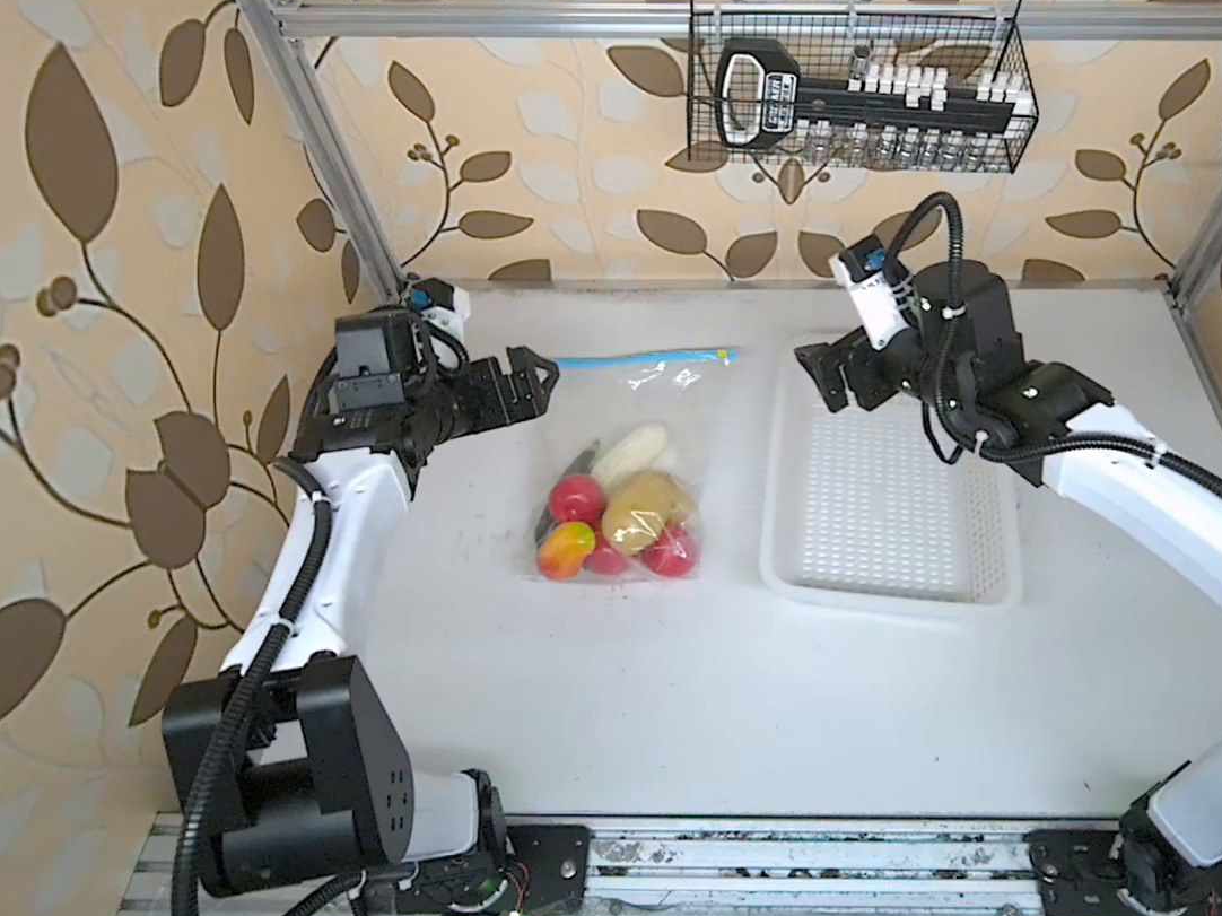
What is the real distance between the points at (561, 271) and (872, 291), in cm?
67.2
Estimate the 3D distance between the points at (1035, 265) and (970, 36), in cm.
41.6
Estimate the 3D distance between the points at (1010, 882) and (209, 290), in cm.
96.4
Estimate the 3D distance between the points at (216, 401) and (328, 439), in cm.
37.8
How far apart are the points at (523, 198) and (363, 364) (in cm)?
54.7
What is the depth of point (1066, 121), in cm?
104.9
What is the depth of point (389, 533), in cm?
56.1
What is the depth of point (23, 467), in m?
0.64
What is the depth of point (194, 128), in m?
0.84
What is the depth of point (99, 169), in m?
0.73
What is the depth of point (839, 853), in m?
0.76
